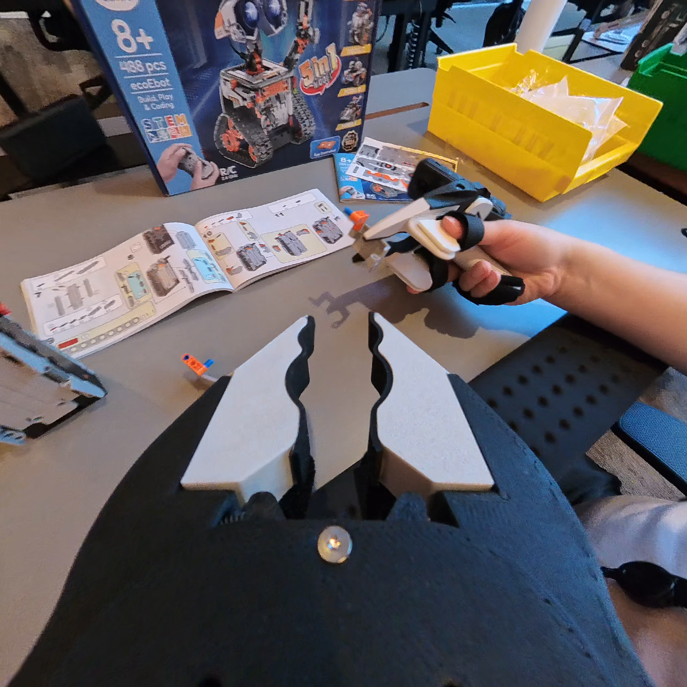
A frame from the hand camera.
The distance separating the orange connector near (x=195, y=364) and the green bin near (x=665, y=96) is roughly 80.3cm.
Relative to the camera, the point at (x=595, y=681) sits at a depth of 3.7cm.
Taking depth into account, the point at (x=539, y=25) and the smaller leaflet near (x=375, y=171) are 64.2cm apart.
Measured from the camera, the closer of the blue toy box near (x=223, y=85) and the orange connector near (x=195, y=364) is the orange connector.
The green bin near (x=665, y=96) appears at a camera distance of 46.8cm.
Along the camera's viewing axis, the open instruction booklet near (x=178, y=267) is 31.0cm out.
